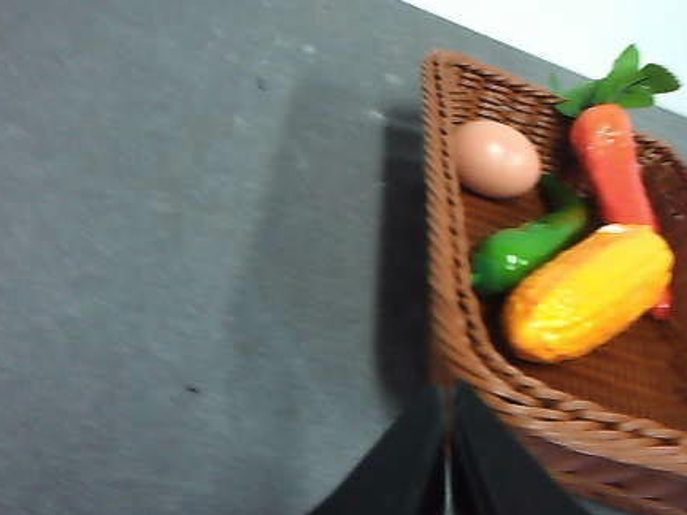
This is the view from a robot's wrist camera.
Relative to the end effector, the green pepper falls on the right.
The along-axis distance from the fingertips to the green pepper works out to 21.2 cm.
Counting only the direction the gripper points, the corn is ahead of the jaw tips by 18.9 cm.
